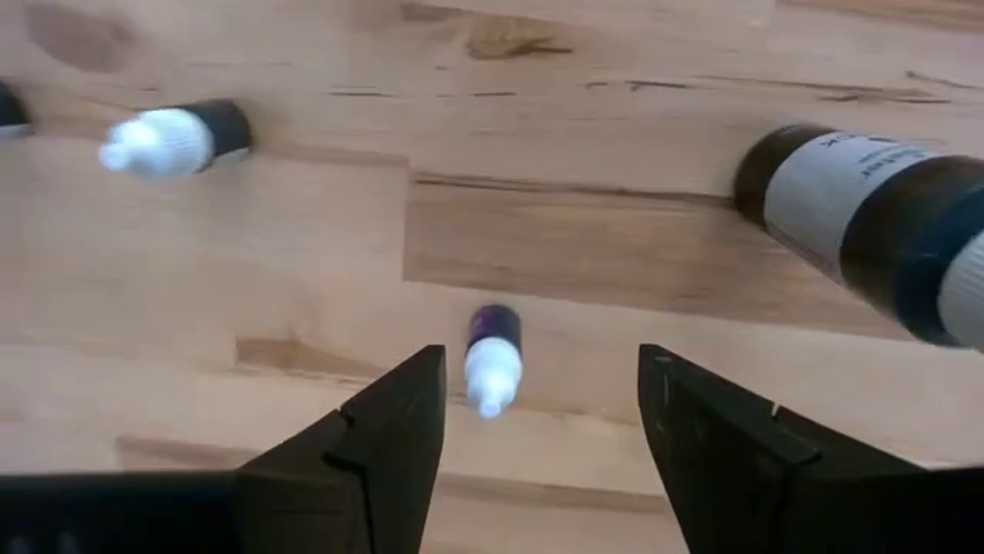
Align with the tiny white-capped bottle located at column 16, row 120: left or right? The tiny white-capped bottle located at column 16, row 120? left.
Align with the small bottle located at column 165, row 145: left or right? The small bottle located at column 165, row 145? left.
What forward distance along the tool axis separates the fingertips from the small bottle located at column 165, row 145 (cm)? Approx. 2.8 centimeters.
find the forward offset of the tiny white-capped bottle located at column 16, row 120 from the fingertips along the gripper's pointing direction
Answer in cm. 6.4 centimeters in the pointing direction.
